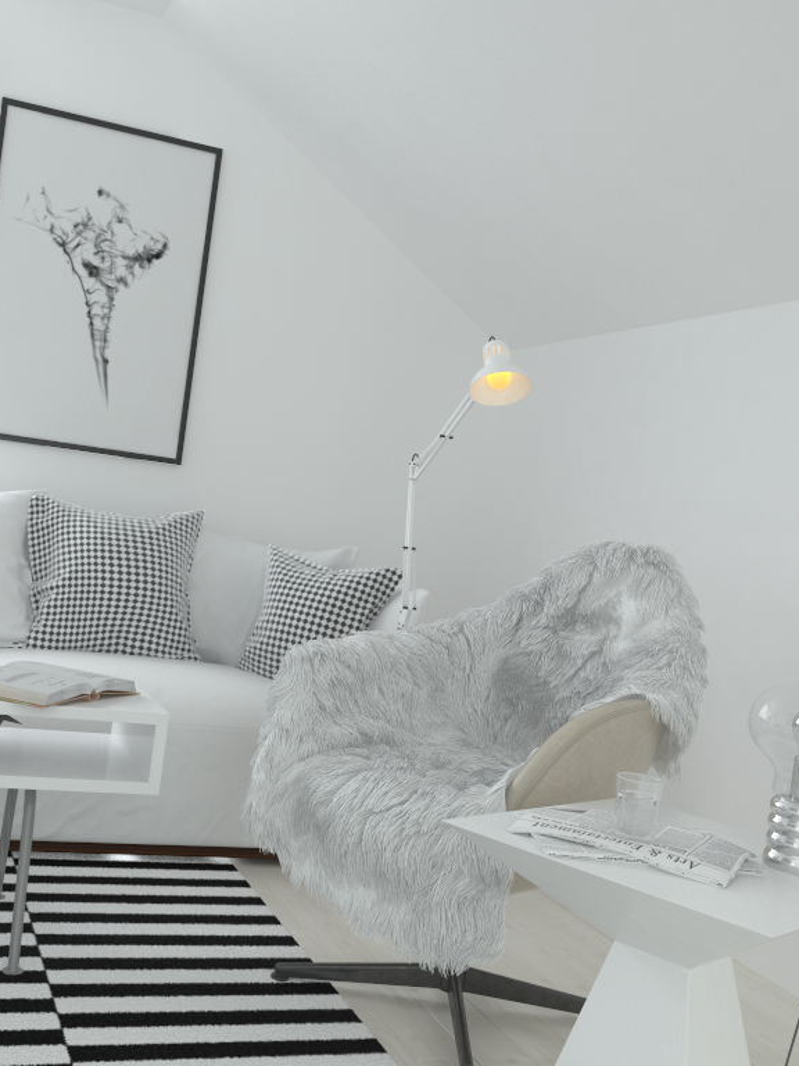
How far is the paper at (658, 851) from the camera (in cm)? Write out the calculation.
Endpoints: (516, 819), (743, 864)
Actual size ≈ 33.6 cm
Apparent size = sqrt((743 - 516)^2 + (864 - 819)^2) = 231 px
Focal length ≈ 1230 px
Distance = focal length * actual size / apparent size = 1230 * 33.6 / 231 = 178.9 cm
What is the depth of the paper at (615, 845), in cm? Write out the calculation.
Endpoints: (513, 827), (762, 872)
Actual size ≈ 36.8 cm
Apparent size = sqrt((762 - 513)^2 + (872 - 827)^2) = 253 px
Distance = focal length * actual size / apparent size = 1230 * 36.8 / 253 = 178.9 cm
